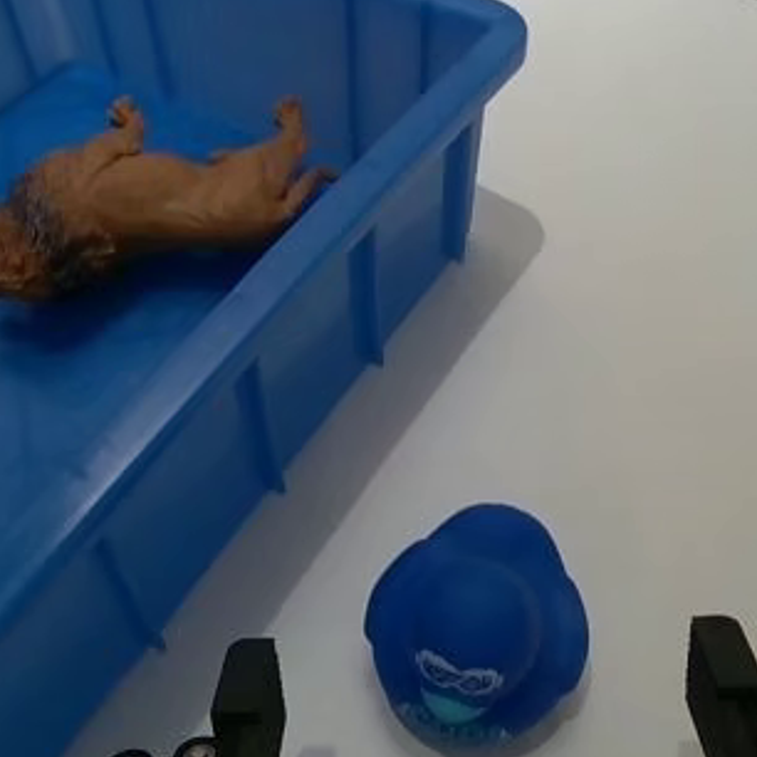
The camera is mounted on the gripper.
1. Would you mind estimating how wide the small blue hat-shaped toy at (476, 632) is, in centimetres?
About 4.6cm
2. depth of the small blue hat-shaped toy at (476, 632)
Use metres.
About 0.182m
